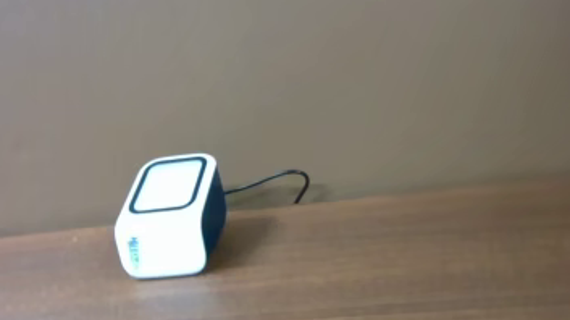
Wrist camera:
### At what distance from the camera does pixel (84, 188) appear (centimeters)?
Looks like 70.7 cm.

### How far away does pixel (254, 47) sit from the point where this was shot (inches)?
It's about 23.9 in away.

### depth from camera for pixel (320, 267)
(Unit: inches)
It's 19.5 in away.

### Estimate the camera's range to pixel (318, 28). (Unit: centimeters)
Pixel (318, 28) sits about 58.7 cm away.

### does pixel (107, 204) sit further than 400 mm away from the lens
yes

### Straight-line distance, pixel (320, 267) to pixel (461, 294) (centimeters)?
Roughly 14.0 cm in a straight line.

